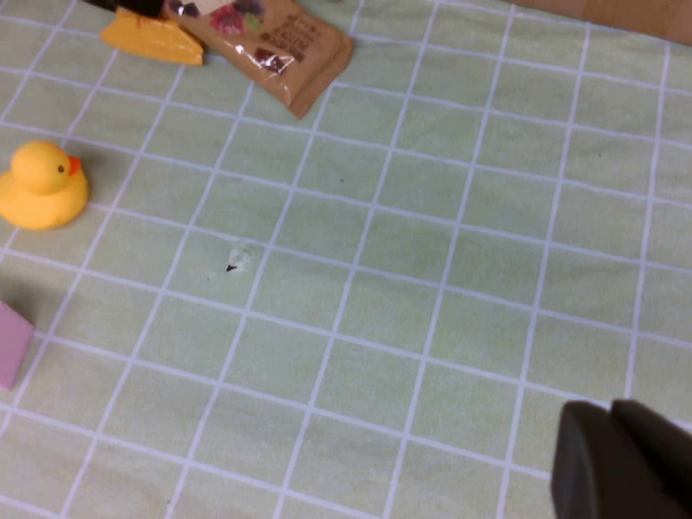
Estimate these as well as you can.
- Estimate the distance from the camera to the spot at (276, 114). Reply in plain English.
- Measured from the camera, the spot at (276, 114) is 39.8 centimetres away.
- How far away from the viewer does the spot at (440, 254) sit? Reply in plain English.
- From where the picture was taken, the spot at (440, 254) is about 35.1 centimetres away.
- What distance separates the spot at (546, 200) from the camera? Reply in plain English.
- The distance between the camera and the spot at (546, 200) comes out to 36.2 centimetres.
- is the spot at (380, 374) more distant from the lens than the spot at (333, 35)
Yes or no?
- No.
